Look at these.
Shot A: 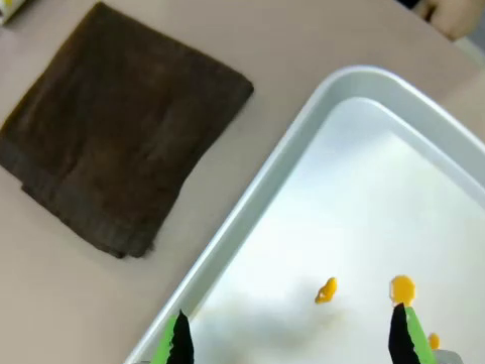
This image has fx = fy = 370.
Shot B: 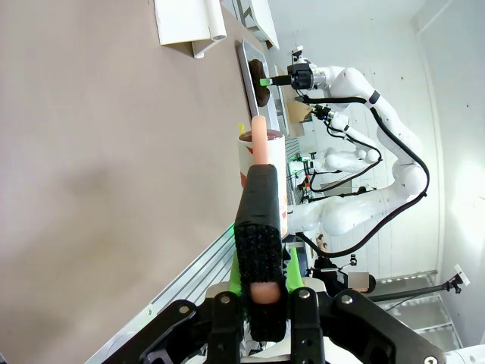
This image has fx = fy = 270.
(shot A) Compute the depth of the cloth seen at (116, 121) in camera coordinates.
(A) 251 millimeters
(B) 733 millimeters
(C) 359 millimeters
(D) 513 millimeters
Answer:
A
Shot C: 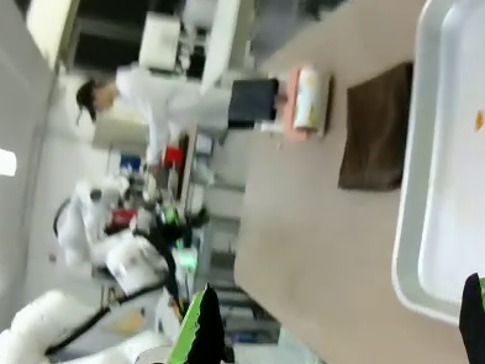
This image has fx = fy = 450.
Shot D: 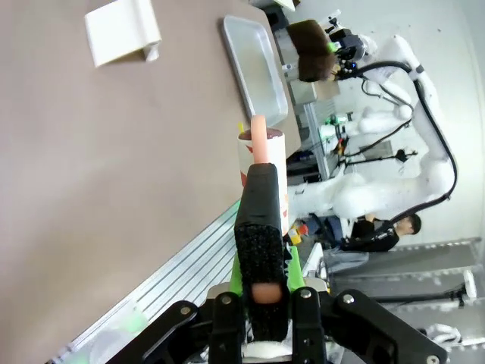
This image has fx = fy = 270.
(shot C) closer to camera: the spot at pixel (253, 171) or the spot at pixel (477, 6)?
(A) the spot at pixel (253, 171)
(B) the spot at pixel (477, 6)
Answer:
B
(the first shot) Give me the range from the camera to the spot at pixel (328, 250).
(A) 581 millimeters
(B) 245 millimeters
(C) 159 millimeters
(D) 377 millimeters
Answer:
B
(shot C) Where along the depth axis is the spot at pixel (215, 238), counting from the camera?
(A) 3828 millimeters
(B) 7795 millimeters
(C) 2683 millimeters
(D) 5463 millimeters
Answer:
C
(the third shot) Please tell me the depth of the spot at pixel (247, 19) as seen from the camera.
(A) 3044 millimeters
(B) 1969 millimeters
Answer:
B
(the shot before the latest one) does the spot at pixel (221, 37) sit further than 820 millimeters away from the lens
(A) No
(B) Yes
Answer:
B
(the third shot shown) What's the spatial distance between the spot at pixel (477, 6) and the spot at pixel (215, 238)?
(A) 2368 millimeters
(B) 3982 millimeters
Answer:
A
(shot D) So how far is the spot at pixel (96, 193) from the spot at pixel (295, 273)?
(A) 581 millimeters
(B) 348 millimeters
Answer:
B
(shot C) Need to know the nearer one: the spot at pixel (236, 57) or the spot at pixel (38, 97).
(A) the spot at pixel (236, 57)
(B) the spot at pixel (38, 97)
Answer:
A
